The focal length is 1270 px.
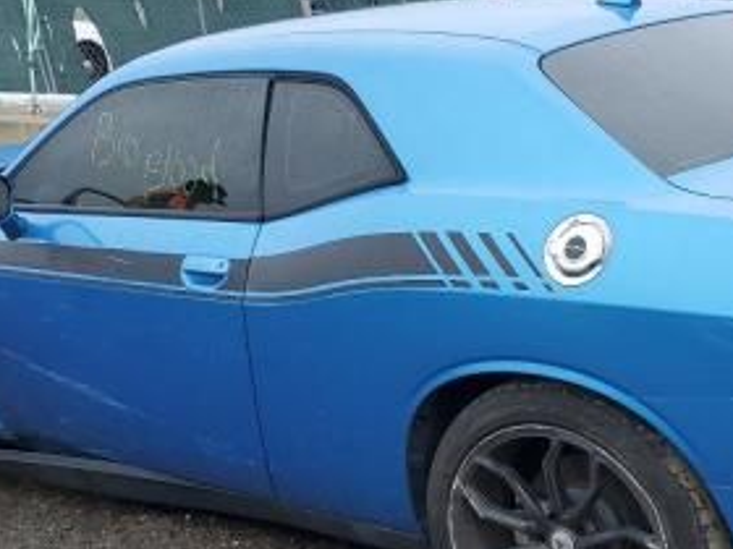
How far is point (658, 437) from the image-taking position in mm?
2546

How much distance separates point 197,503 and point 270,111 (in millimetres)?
1203

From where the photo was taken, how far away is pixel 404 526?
3209 millimetres

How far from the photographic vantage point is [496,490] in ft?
9.69

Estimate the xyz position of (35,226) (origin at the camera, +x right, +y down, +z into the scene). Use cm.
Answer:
(-97, -14, 393)

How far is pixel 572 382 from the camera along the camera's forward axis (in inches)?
103

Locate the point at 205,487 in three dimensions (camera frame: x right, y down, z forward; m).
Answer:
(-0.46, 0.62, 3.73)

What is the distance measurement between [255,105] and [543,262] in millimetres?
1128

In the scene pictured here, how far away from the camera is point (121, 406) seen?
379 cm

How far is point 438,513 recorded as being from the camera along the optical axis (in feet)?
9.92

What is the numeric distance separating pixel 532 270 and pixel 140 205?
1.44 meters

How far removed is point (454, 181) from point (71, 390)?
1600 mm

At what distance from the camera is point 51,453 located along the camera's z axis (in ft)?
14.0

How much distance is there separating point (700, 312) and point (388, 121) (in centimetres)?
103

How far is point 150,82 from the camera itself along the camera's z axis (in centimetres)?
381

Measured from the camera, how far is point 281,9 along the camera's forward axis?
32.2 feet

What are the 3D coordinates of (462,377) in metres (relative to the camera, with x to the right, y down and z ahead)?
(0.22, 0.23, 2.86)

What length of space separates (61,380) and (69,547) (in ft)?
1.79
